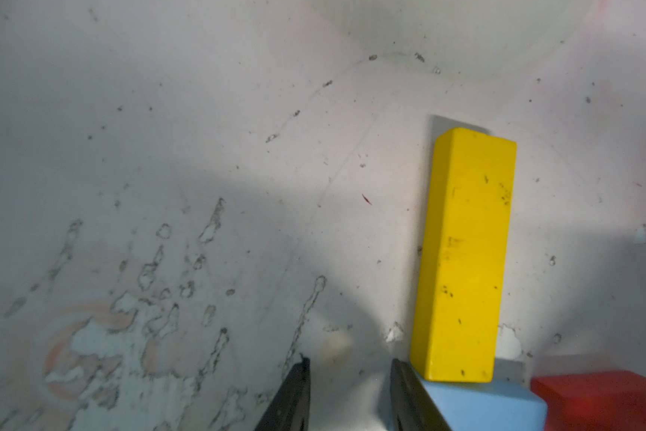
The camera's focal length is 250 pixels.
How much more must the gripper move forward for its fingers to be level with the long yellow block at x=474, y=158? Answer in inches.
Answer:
1.3 inches
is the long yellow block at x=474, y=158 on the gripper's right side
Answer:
Yes
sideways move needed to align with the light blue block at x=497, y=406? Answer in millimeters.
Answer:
56 millimeters right
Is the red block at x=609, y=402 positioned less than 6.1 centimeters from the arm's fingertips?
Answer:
No
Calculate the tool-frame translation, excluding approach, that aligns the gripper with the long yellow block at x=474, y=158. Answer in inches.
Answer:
1.8 inches right; 2.5 inches up
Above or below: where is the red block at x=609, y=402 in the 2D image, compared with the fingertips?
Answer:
Below
